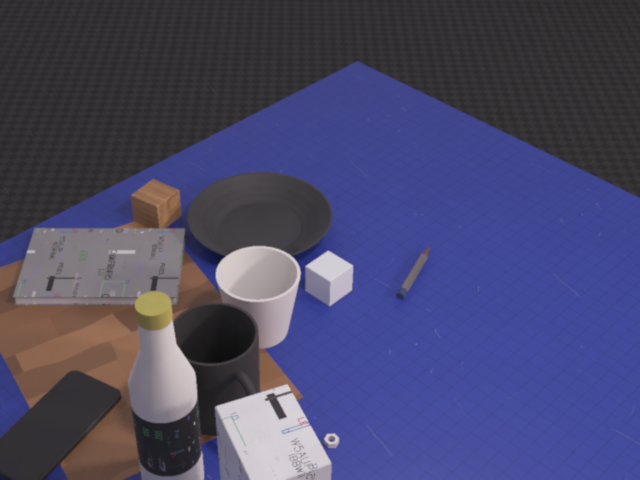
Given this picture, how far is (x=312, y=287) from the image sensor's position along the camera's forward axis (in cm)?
120.3

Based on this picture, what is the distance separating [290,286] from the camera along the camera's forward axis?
1.144 m

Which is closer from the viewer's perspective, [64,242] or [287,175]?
[64,242]

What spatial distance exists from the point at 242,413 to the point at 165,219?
494 mm

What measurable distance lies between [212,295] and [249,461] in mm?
417

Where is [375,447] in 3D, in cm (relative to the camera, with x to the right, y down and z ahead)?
(5.6, 21.0, 103.6)

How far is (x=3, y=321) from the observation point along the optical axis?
3.832 feet

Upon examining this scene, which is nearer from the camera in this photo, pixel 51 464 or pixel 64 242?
pixel 51 464

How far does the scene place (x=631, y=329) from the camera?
1.176 m

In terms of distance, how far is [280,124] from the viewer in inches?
58.99

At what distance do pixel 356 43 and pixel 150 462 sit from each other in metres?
2.507

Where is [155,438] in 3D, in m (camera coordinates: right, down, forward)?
(-0.148, 0.178, 0.920)

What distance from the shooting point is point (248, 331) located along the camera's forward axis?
104.8 cm

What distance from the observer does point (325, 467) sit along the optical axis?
812mm

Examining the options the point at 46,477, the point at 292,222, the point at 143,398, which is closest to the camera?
the point at 143,398

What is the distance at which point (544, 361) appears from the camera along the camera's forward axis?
1.134 metres

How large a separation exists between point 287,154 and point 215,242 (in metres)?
0.228
